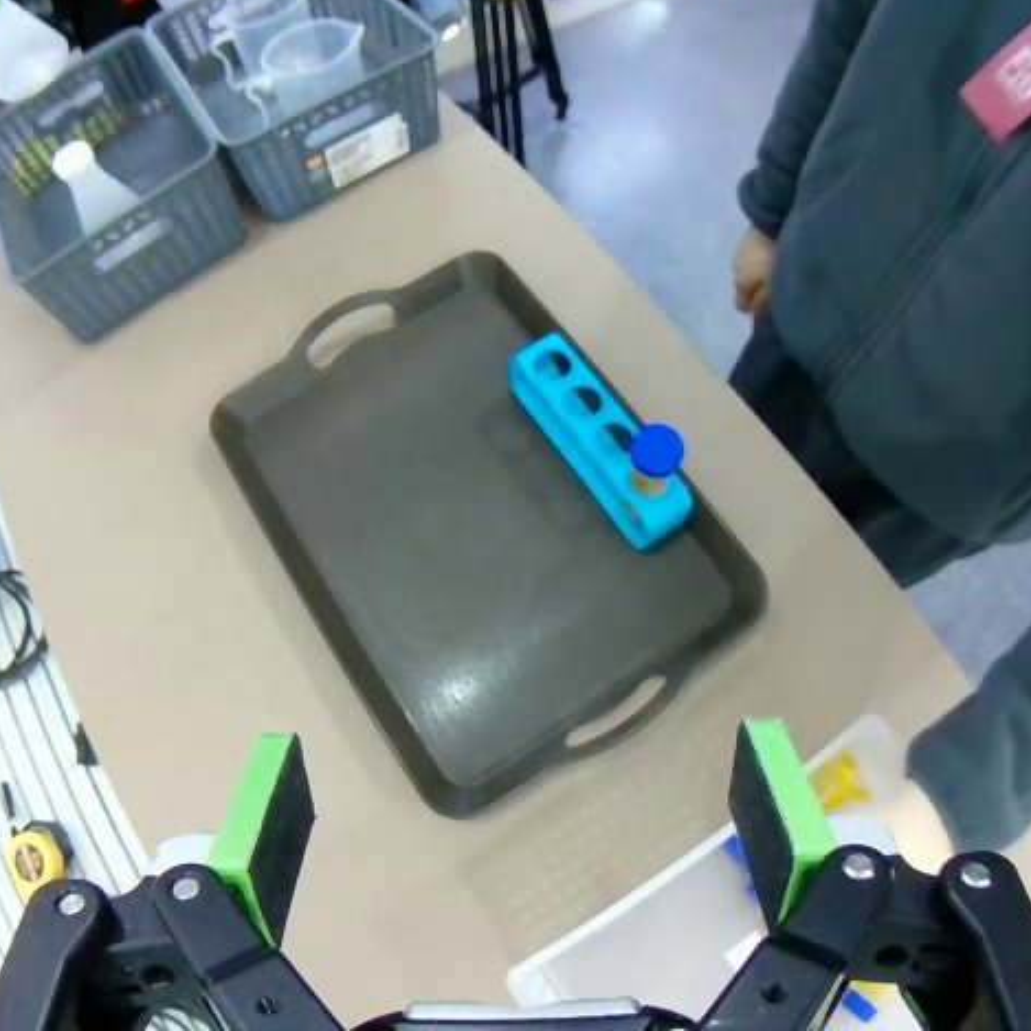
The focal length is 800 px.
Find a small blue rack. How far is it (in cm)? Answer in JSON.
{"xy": [603, 445], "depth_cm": 56.8}
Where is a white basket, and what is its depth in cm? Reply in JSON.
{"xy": [638, 933], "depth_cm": 50.0}
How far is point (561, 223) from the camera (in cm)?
70.8
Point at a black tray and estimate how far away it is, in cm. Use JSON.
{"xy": [445, 616], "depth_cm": 58.2}
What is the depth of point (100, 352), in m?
0.698
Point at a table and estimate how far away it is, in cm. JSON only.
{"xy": [137, 416], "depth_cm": 66.8}
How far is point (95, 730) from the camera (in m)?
0.572
